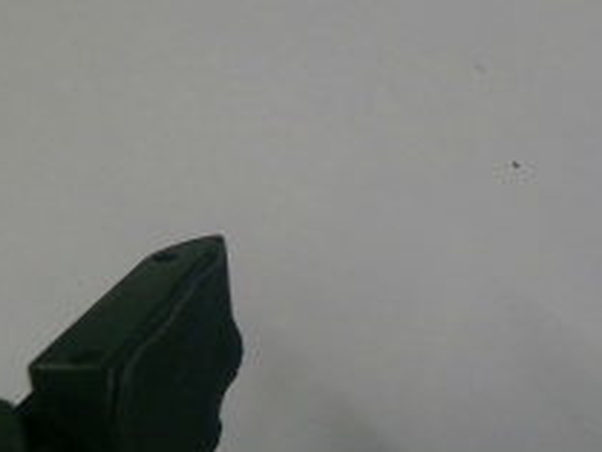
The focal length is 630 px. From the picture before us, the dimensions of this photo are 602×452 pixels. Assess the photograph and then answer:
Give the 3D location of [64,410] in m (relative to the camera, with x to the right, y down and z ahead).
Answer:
(-0.023, 0.019, 0.068)

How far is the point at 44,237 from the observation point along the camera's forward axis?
165 mm

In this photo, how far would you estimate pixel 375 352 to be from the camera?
0.15 metres

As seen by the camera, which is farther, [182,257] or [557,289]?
[557,289]

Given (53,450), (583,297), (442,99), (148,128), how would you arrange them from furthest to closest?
(442,99) → (148,128) → (583,297) → (53,450)

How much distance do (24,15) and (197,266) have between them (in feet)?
0.55

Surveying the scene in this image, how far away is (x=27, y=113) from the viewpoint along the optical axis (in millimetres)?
192

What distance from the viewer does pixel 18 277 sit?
157 mm

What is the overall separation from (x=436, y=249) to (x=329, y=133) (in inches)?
2.05

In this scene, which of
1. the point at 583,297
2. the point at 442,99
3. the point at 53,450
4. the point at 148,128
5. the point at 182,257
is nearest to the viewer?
the point at 53,450

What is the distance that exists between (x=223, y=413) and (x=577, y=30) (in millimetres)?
217

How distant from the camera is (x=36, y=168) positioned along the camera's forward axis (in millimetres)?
179

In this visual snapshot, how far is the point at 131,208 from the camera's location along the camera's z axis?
0.567 feet

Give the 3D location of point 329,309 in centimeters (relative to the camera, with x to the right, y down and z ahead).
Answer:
(0.8, 2.1, 15.7)

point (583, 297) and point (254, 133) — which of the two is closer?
point (583, 297)

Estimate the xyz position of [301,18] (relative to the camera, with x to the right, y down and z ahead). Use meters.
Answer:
(0.001, -0.077, 0.236)

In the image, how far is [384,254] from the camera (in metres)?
0.17

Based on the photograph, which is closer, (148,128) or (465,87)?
(148,128)

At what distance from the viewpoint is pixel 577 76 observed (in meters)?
0.23

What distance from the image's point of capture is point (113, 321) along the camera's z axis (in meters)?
0.08

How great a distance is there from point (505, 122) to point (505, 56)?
0.136ft

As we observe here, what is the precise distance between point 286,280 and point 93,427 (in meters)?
0.10

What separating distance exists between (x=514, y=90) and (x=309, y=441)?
0.15 m
